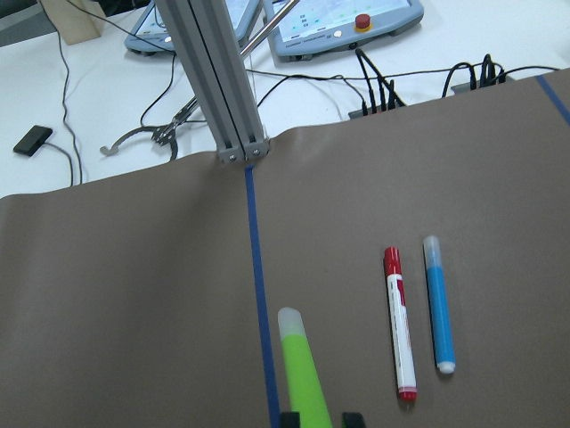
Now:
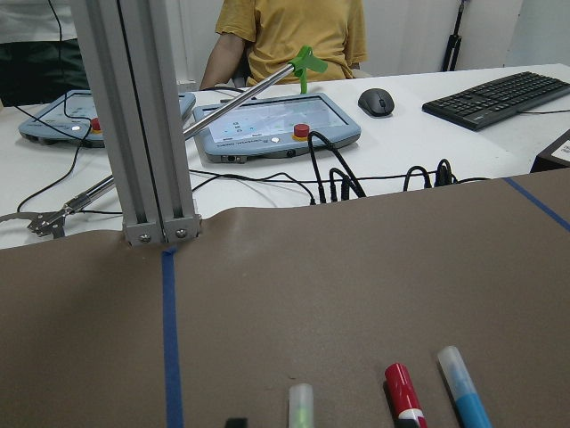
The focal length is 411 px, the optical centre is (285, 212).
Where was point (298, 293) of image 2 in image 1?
[336, 197]
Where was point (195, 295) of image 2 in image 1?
[268, 199]
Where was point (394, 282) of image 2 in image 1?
[407, 186]
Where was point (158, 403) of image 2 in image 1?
[250, 266]
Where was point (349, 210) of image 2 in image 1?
[385, 122]
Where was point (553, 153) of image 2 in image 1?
out of view
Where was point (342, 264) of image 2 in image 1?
[371, 172]
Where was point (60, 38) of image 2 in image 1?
out of view
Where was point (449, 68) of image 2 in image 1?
out of view
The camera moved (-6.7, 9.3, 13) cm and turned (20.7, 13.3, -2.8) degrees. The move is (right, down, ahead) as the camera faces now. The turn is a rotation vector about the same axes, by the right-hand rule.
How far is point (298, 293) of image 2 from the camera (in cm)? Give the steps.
Same point in image 1: (336, 197)
Lens distortion: small
With the camera's turn undone = (336, 197) rotated by (-20.7, -13.3, 2.8) degrees = (236, 351)
Parallax in x = 236 - 298 = -62 px
Pixels from centre = 236 - 285 = -49 px
Depth = (focal length * move right - pixels from centre * move ahead) / parallax = (411 * (-6.7) - (-49) * 13) / (-62) = (-2753.7 - (-637)) / (-62) = -2116.7 / (-62) = 34.1 cm
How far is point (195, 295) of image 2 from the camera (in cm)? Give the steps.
Same point in image 1: (268, 199)
Lens distortion: small
With the camera's turn undone = (268, 199) rotated by (-20.7, -13.3, 2.8) degrees = (162, 352)
Parallax in y = 352 - 295 = 57 px
Pixels from centre = 352 - 212 = 140 px
Depth = (focal length * move down - pixels from centre * move ahead) / parallax = (411 * 9.3 - 140 * 13) / 57 = (3822.3 - 1820) / 57 = 2002.3 / 57 = 35.1 cm
